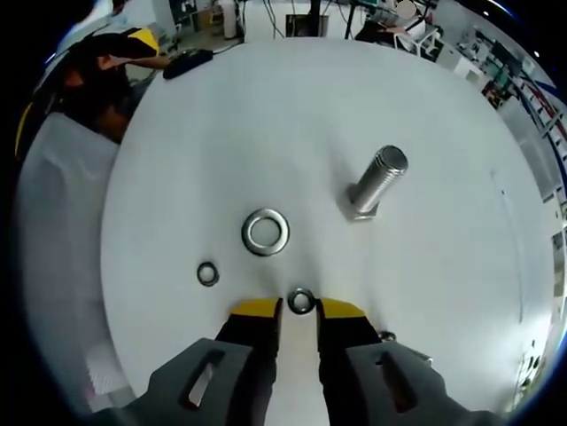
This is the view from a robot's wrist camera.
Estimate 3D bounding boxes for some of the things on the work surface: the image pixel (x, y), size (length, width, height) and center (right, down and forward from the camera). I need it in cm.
silver metal bolt: [390, 162], [2.1, 1.9, 6.6], [5.6, -1.4, 11.1] cm

